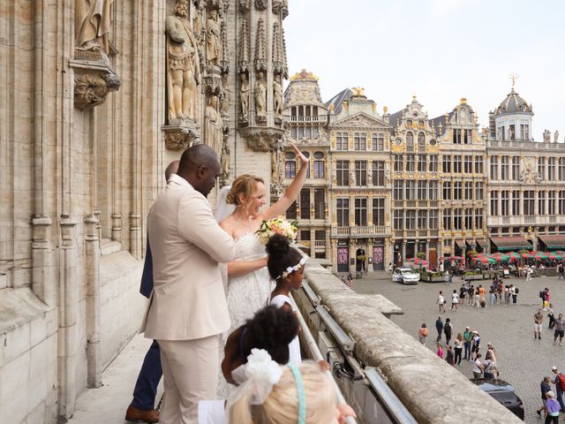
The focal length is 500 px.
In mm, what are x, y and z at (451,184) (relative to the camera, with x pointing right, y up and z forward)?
(15227, 2505, 45312)

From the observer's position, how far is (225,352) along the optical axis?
7.29ft

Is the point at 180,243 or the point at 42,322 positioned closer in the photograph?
the point at 180,243

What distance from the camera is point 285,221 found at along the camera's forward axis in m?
3.85

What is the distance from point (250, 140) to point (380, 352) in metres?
14.9

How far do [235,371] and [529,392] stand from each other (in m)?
15.1

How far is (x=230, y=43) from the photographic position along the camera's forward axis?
17688 mm

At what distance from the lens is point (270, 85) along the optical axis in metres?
17.2

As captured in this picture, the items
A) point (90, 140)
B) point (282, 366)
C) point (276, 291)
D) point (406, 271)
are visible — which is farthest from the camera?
point (406, 271)

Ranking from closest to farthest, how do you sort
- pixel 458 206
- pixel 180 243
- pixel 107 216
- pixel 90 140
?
pixel 180 243
pixel 90 140
pixel 107 216
pixel 458 206

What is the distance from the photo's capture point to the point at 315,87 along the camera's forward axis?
40844mm

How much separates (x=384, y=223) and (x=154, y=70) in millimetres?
38132

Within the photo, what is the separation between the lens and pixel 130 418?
3.75 meters

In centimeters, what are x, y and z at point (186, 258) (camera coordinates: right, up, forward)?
(-50, -24, 262)

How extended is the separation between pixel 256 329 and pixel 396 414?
2.39 feet

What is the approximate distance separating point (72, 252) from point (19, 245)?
40 cm

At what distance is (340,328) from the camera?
3764mm

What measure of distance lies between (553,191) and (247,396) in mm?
54212

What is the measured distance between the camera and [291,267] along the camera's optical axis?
10.9 feet

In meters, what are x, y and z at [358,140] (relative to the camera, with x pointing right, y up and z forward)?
(6.49, 6.11, 42.75)

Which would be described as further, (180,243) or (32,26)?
(32,26)

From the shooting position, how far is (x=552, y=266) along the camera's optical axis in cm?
4303

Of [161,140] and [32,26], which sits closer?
[32,26]
